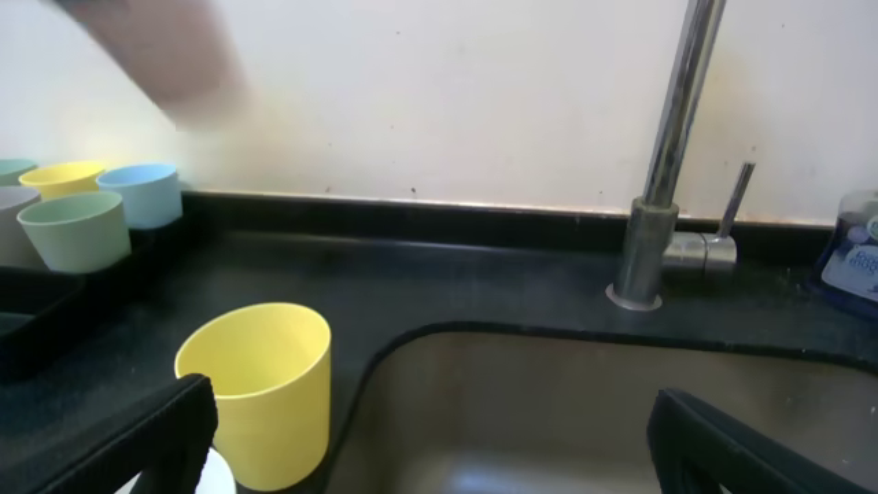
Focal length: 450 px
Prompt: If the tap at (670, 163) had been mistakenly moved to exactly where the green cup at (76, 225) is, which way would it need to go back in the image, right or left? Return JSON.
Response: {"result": "right"}

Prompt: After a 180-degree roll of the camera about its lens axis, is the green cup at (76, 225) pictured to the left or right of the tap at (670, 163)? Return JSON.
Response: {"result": "right"}

